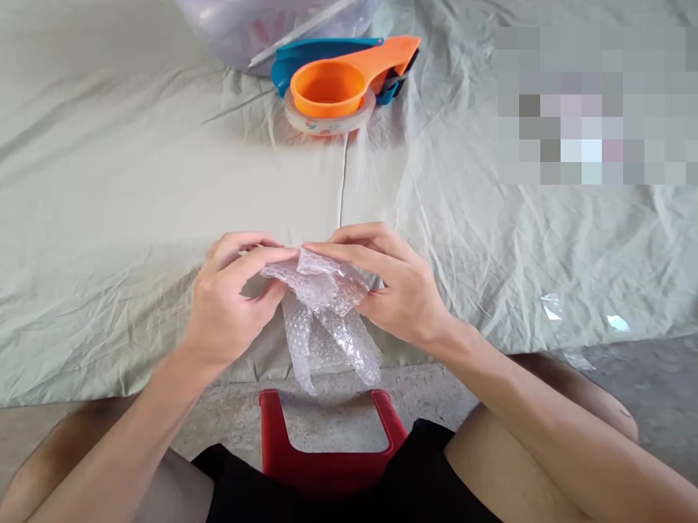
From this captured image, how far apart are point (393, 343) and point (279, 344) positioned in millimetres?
119

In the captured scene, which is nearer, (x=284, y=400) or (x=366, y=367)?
(x=366, y=367)

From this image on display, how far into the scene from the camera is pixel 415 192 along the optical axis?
302mm

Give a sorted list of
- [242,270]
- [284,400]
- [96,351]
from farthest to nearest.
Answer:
[284,400] > [96,351] > [242,270]

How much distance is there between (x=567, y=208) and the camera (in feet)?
1.146

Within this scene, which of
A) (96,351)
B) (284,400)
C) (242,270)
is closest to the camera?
(242,270)

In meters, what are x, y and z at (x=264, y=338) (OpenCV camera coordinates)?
(-0.087, 0.107, 0.224)

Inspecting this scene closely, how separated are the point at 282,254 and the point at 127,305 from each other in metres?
0.200

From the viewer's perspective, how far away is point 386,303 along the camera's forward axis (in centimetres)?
18.7

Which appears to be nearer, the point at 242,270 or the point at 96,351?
the point at 242,270

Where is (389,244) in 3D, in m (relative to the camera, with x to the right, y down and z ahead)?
(0.028, -0.017, 0.187)

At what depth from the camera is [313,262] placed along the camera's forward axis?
171 mm

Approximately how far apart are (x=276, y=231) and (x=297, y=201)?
0.054 m

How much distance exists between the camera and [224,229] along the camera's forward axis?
236 mm

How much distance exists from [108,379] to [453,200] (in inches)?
18.05

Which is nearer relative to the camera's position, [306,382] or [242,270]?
[242,270]

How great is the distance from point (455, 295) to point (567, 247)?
0.152 metres

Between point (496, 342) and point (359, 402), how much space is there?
0.634 m

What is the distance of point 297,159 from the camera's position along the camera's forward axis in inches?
10.76

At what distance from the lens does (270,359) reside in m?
0.223

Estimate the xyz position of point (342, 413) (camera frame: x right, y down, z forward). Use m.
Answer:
(-0.023, 0.597, 0.695)

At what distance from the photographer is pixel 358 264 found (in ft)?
0.576

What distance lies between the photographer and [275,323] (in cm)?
22.8
